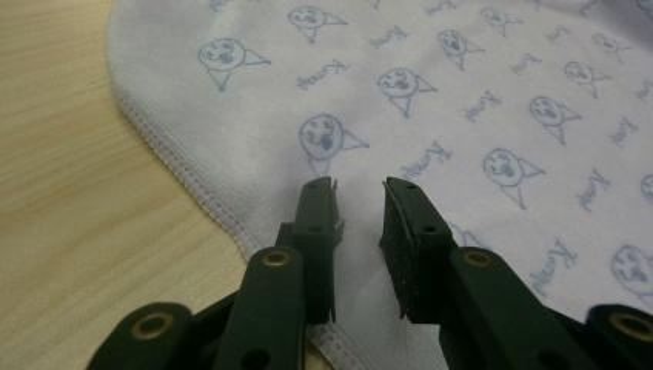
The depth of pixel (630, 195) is 0.164 metres.
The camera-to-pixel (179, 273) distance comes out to 0.104 metres.
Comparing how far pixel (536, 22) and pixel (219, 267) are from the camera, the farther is pixel (536, 22).
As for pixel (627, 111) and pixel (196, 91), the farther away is pixel (627, 111).
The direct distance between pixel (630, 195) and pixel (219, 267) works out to 0.195 metres.
